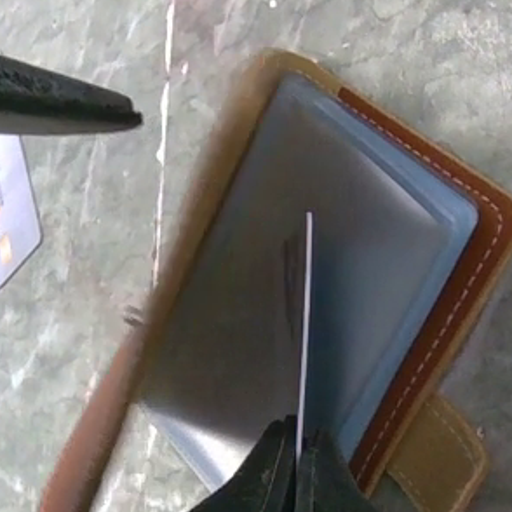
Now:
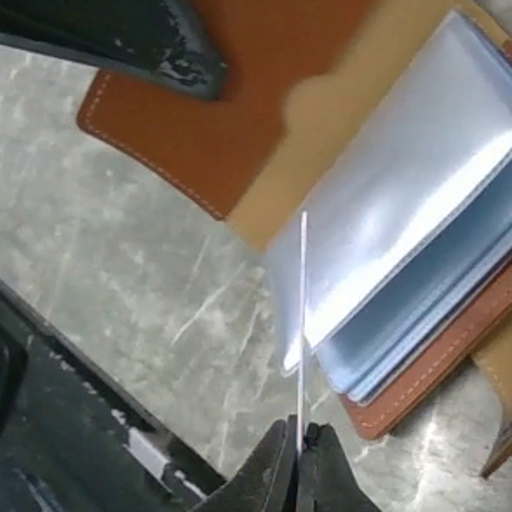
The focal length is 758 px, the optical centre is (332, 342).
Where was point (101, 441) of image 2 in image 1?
out of view
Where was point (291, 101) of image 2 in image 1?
moved
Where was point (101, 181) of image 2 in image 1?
out of view
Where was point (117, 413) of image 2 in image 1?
out of view
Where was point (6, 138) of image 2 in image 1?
out of view
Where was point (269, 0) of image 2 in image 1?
moved
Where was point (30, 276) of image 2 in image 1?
out of view
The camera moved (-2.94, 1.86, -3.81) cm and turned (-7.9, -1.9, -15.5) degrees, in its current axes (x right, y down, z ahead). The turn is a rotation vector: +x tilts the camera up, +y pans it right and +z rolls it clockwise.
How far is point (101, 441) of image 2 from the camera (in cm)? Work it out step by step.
In image 1: out of view, so can't triangulate
Estimated depth ≈ 33.3 cm
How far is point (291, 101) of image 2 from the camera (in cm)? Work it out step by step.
In image 1: it moved, so can't triangulate
Estimated depth ≈ 23.3 cm
